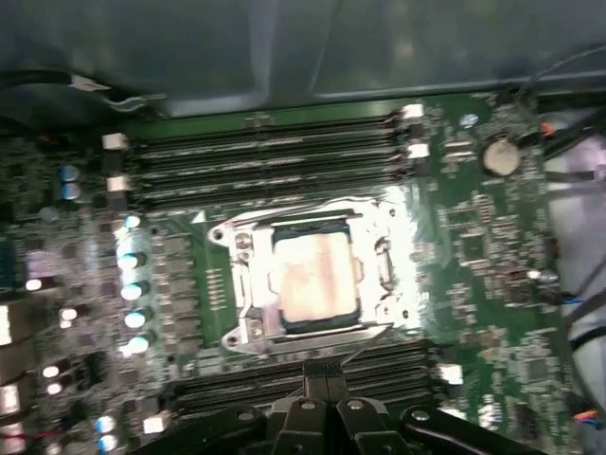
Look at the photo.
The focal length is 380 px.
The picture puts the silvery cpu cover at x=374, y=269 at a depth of 19.9 cm.
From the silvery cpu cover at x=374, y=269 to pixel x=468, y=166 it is 8.1 cm.
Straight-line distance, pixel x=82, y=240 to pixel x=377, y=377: 16.8 cm.
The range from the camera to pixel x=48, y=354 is 18.6 cm.
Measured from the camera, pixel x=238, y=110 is 20.0 cm away.
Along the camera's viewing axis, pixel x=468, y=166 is 21.3 cm out.
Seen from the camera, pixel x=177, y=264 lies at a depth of 18.8 cm.
